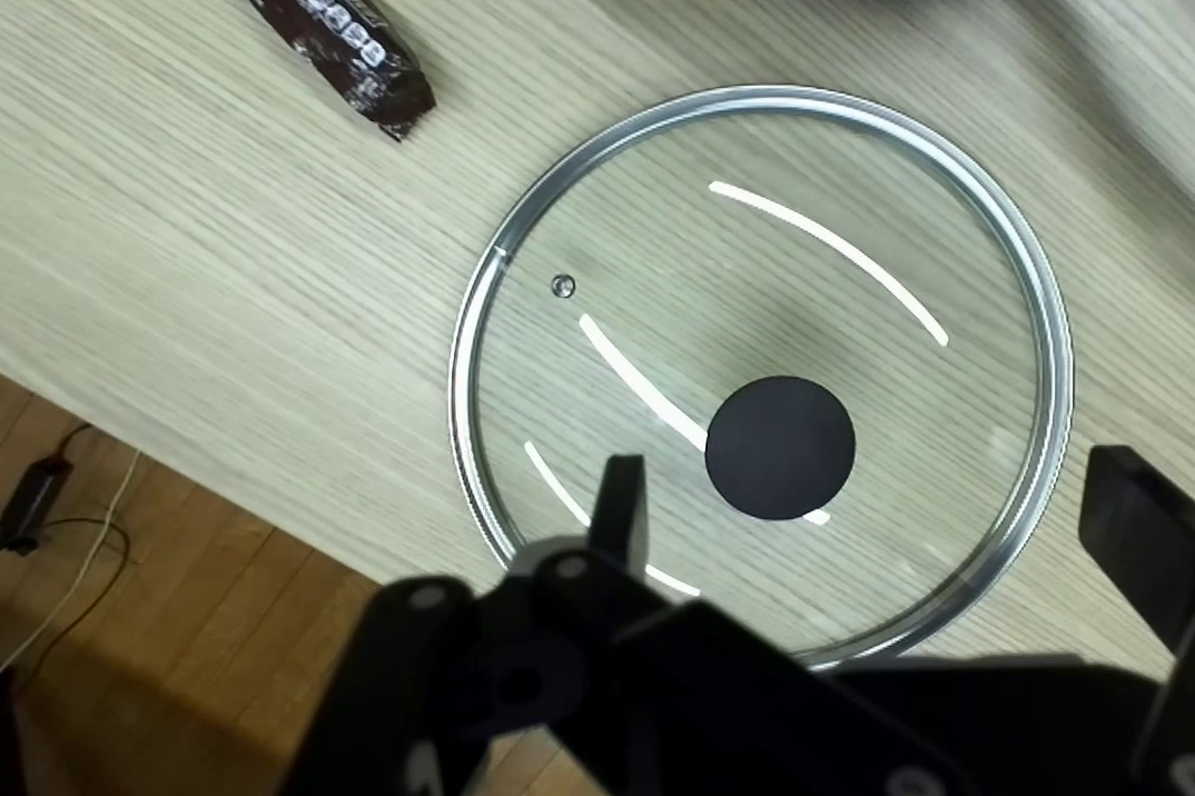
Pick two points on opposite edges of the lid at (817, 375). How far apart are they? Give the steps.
Actual span ≈ 28.6 cm
Endpoints: (481, 262), (1061, 457)
Apparent span = √((1061 - 481)² + (457 - 262)²) = 612 px
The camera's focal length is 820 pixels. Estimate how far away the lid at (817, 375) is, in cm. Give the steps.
Depth = focal length × actual span / apparent span = 820 × 28.6 / 612 = 38.3 cm
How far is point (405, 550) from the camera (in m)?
0.39
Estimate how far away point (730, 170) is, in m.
0.35
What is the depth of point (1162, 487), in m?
0.14
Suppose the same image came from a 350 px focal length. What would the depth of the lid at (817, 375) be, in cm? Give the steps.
Depth = focal length × actual span / apparent span = 350 × 28.6 / 612 = 16.4 cm
